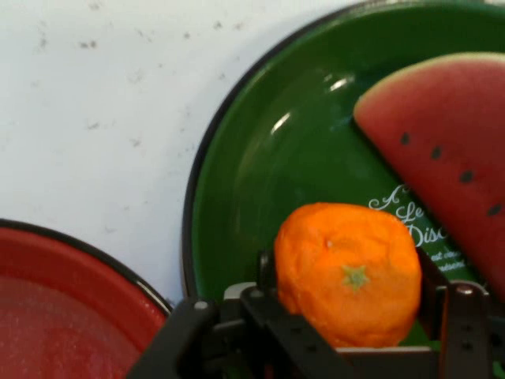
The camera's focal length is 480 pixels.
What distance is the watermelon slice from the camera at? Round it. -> around 21 cm
